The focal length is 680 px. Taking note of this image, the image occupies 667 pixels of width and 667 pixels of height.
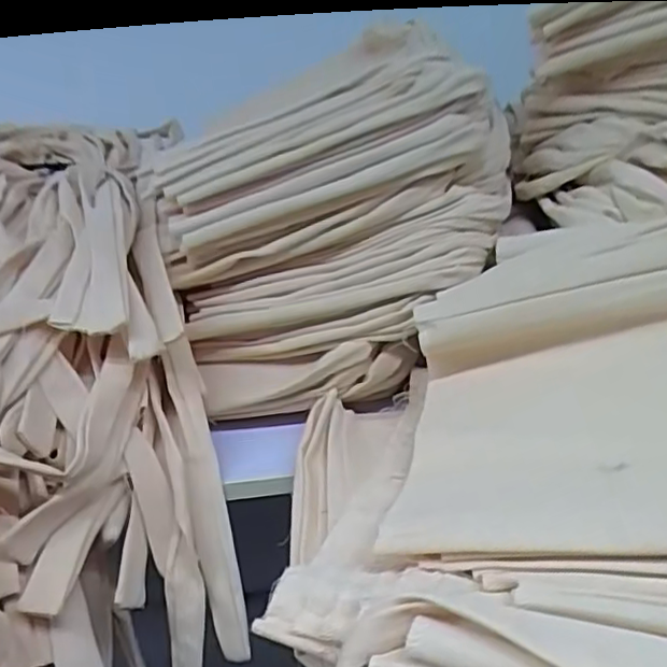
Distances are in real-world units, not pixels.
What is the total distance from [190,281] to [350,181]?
17.9 centimetres

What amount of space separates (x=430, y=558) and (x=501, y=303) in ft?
0.77

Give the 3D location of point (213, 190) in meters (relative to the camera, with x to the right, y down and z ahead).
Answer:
(-0.108, -0.128, 0.607)

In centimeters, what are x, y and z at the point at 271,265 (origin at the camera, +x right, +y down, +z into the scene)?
(-5.8, -6.4, 63.2)

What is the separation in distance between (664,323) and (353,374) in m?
0.26

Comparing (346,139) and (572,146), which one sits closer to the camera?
(346,139)

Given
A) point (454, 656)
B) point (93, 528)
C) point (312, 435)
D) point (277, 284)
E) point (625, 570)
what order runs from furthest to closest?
point (277, 284) → point (312, 435) → point (93, 528) → point (625, 570) → point (454, 656)

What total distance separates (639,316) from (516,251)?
110 millimetres

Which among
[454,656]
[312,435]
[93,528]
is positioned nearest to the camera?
[454,656]

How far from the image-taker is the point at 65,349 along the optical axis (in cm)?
54.3

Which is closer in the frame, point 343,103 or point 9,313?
point 9,313

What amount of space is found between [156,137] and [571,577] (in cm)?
68.5

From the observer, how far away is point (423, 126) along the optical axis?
1.854 feet

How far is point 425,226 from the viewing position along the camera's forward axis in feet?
1.93

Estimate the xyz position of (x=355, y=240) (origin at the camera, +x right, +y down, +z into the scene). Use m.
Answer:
(0.020, -0.085, 0.614)

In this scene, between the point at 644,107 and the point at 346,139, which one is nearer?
the point at 346,139

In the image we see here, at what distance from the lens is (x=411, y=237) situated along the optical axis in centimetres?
59.3

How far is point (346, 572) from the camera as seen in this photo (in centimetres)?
39.1

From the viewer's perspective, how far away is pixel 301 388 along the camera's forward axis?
0.60m

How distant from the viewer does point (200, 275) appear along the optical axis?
635 millimetres

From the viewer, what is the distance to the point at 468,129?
0.57m

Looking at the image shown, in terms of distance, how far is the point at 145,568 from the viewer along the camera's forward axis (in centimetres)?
50.7

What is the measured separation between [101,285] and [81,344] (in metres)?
0.05
